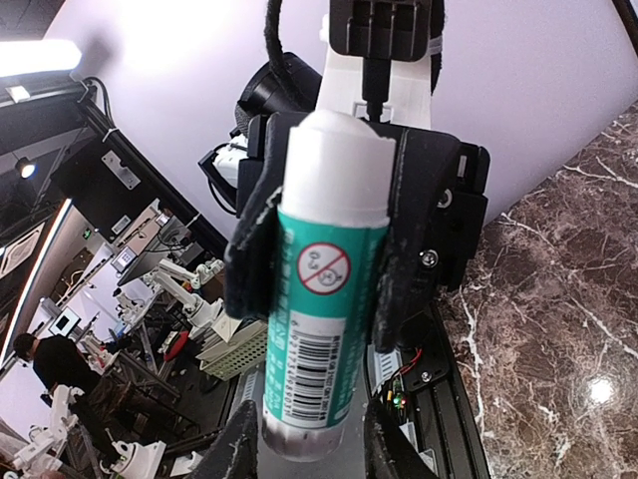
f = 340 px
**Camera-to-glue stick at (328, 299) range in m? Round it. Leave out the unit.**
0.07

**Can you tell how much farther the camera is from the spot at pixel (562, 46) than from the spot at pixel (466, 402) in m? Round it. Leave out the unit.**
0.09

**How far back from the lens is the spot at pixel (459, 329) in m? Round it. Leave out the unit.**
0.46

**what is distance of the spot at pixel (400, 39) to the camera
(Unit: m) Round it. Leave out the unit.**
0.10

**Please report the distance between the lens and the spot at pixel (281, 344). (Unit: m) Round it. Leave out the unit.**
0.07

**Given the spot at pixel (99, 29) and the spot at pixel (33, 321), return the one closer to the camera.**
spot at pixel (99, 29)

